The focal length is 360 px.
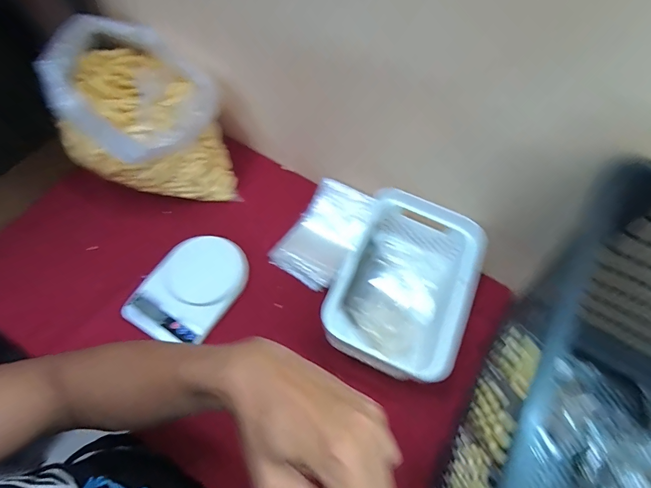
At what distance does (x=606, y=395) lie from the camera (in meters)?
0.52

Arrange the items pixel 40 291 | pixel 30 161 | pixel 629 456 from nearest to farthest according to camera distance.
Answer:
pixel 629 456, pixel 40 291, pixel 30 161

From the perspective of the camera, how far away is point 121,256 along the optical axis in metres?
0.61

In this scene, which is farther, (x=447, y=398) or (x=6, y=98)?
(x=6, y=98)

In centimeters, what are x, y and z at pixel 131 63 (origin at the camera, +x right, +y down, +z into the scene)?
(-33.3, -30.9, 61.6)

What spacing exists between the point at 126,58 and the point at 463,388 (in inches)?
30.37

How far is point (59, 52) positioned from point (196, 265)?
37.3 cm

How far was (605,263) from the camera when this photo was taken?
44.4 cm

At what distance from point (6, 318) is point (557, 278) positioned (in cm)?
86.6

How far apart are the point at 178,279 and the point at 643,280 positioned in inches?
24.97

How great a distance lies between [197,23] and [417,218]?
0.49 m

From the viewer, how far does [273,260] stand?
605 millimetres

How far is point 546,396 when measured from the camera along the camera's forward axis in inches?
19.96

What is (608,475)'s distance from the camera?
46.8 cm

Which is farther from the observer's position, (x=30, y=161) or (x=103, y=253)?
(x=30, y=161)

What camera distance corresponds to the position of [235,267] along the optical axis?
23.04 inches

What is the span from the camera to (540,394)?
509mm

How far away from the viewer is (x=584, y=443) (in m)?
0.48

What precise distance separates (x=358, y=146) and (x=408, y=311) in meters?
0.35

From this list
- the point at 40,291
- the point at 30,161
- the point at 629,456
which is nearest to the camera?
the point at 629,456

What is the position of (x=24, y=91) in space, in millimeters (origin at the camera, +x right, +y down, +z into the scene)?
(-536, -272, 639)

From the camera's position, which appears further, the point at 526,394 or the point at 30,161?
the point at 30,161

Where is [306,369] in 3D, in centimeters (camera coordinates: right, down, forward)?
(-1.3, 8.3, 23.7)
